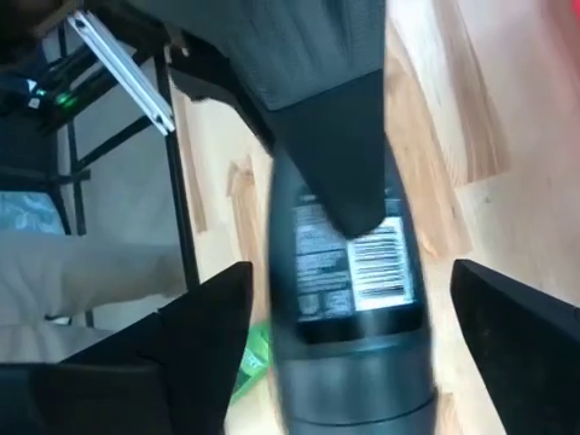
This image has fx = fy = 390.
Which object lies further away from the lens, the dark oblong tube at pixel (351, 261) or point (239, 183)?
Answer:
Point (239, 183)
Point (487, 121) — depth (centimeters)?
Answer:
26.9 cm
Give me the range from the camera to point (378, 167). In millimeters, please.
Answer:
89 mm
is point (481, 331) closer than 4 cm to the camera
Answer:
No
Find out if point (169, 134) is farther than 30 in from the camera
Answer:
No
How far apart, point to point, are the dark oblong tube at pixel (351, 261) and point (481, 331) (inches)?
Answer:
1.4 in
